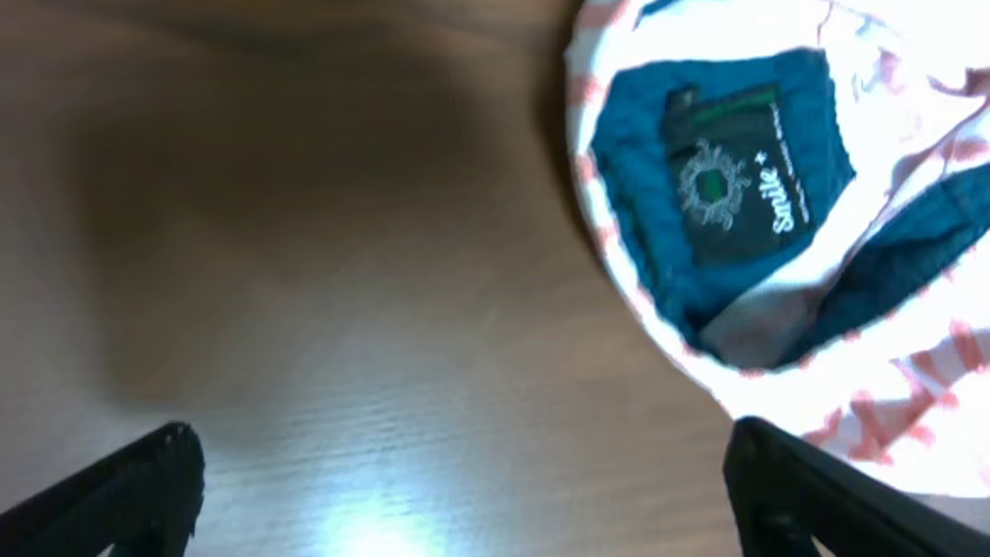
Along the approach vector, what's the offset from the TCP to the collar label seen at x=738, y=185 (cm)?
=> 11.5
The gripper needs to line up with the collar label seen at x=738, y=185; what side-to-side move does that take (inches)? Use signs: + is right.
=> 4.0
